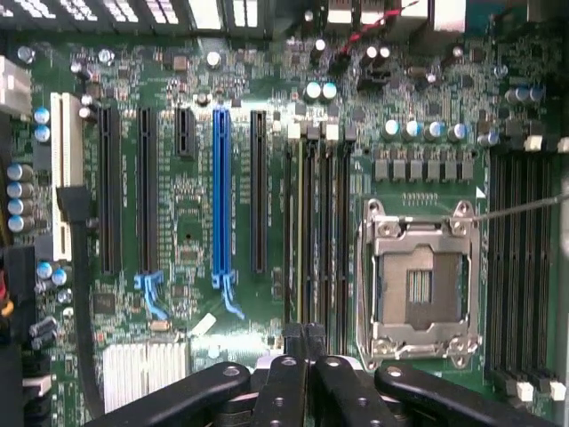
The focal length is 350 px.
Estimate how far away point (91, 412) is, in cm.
19.1
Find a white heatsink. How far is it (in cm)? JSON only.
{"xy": [147, 374], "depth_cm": 19.0}
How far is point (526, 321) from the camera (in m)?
0.212
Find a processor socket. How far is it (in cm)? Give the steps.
Pixel: (418, 285)
Endpoints: (417, 217), (418, 356)
Size in the image = √((418 − 417)² + (356 − 217)²) = 139 px
Actual size ≈ 8.3 cm
Distance = focal length × actual size / size in the image = 350 × 8.3 / 139 = 20.9 cm
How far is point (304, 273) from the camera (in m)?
0.202
